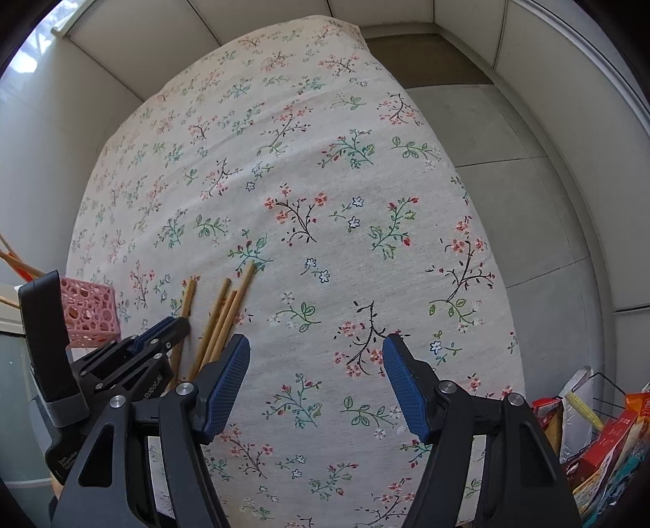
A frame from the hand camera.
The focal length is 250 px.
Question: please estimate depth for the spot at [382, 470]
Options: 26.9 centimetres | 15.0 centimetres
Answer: 15.0 centimetres

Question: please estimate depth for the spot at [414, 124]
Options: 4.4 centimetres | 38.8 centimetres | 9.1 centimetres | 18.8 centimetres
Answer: 18.8 centimetres

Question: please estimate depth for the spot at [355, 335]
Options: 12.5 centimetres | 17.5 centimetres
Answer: 17.5 centimetres

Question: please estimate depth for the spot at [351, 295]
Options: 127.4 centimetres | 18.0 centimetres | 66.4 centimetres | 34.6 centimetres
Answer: 18.0 centimetres

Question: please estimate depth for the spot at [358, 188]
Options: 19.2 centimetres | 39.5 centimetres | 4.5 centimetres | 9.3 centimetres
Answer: 19.2 centimetres

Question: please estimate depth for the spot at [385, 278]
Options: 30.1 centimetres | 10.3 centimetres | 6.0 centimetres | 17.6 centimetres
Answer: 17.6 centimetres

